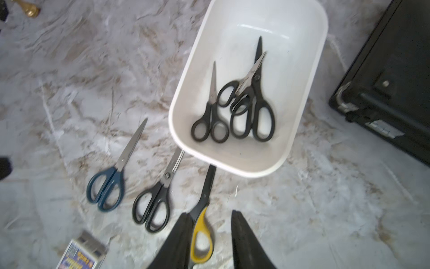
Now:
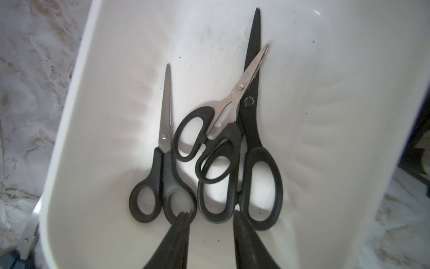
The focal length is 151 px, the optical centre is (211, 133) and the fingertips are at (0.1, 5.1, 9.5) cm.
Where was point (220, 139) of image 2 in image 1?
[242, 95]
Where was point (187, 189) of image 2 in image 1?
[223, 123]
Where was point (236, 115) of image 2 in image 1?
[250, 83]
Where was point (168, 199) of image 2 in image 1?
[212, 129]
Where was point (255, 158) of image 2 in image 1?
[260, 106]
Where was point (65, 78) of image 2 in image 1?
[155, 68]
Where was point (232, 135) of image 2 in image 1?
[249, 93]
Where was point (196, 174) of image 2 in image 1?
[229, 113]
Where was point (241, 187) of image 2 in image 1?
[253, 121]
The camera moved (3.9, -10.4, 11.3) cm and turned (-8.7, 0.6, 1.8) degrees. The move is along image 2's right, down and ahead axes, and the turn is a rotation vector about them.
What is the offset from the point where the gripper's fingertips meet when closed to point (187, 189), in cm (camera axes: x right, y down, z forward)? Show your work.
In image 1: (223, 123)
Lens distortion: small
Without the rotation = (223, 123) rotated by (8.7, -0.6, -1.8) degrees = (221, 99)
Shift in y = 99 − 189 = -90 px
Pixels from centre = 99 − 133 = -34 px
Depth = (focal length × move down − pixels from centre × move ahead) ÷ shift = (151 × (-10.4) − (-34) × 11.3) ÷ (-90) = (-1570.4 − (-384.2)) ÷ (-90) = -1186.2 ÷ (-90) = 13.2 cm
Right of the camera ≈ -2.2 cm
Down from the camera ≈ 4.5 cm
From the fingertips = (right, down, depth) − fingertips = (-2.2, 4.5, 13.2) − (0.1, 5.1, 9.5) = (-2.3, -0.6, 3.7) cm
Is that point where the fingertips would close? no
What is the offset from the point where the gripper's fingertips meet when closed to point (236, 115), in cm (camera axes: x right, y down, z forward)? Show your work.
In image 1: (250, 83)
Lens distortion: small, but non-square pixels can throw off triangulation
Depth ≈ 13.2 cm
Right of the camera = (x − centre x) × depth ÷ focal length = (236 − 211) × 13.2 ÷ 151 = 2.2 cm
Down from the camera = (y − centre y) × depth ÷ focal length = (115 − 133) × 13.2 ÷ 151 = -1.6 cm
From the fingertips = (right, down, depth) − fingertips = (2.2, -1.6, 13.2) − (0.1, 5.1, 9.5) = (2.1, -6.7, 3.7) cm
Is that point where the fingertips would close? no
